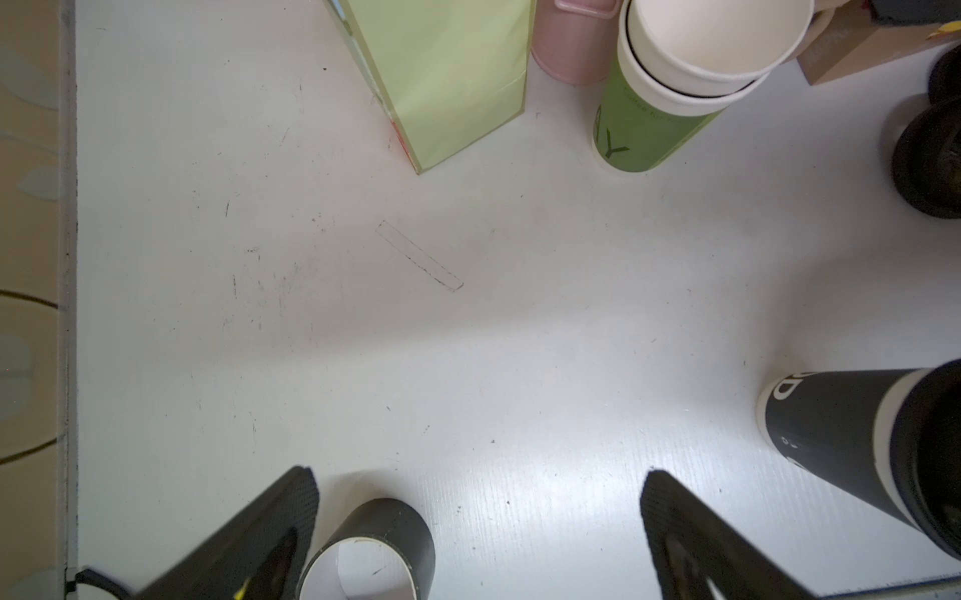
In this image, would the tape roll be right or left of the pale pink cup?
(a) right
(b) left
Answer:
(b)
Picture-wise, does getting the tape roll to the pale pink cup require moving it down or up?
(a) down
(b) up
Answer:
(b)
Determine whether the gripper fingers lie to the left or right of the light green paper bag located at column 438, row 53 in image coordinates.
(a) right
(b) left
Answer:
(a)
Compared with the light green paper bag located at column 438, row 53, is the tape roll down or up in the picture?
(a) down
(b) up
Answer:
(a)
